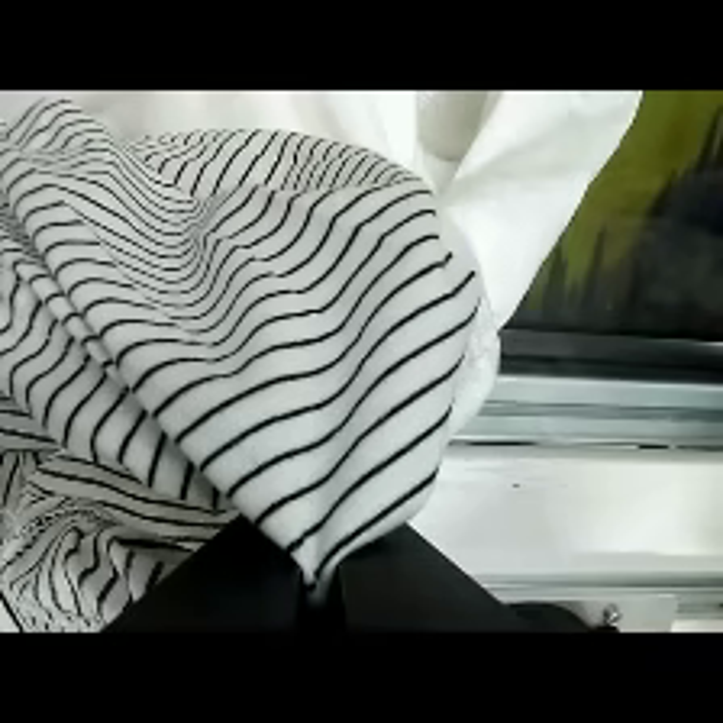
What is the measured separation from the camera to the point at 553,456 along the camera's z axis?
414mm

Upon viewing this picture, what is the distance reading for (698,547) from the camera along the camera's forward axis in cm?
44.6

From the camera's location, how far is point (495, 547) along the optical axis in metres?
0.425

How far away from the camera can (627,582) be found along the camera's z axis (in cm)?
43.8

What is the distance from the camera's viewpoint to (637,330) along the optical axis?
1.341ft

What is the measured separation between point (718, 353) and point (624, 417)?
0.204 feet

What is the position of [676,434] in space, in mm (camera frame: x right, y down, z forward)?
(207, 21, 425)

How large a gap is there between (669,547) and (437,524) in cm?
14.6

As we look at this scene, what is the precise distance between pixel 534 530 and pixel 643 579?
0.256 feet

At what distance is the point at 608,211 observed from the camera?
0.388 meters

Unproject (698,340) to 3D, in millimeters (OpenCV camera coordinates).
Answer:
(214, -32, 414)

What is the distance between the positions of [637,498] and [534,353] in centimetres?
11.1

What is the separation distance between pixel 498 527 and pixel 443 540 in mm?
32

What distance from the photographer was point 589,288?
15.68 inches

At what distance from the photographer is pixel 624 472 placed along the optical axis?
42.2 centimetres

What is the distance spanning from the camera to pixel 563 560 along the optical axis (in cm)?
43.5

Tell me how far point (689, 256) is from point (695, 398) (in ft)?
0.262

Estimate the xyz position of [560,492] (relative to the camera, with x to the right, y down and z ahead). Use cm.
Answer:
(14.0, 5.4, 42.1)
